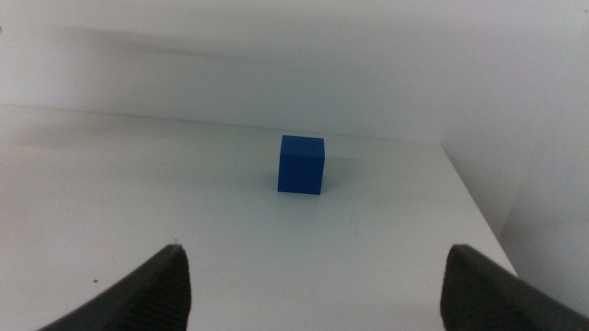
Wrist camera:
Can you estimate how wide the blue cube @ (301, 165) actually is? That'd be about 5.0 cm.
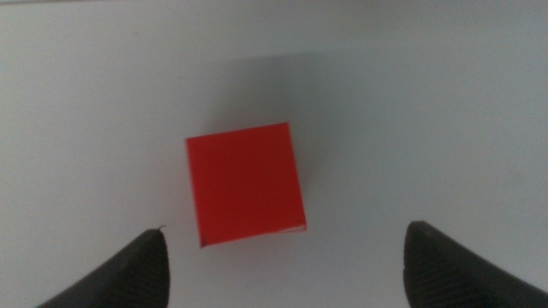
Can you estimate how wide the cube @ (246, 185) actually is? That'd be about 4.9 cm.
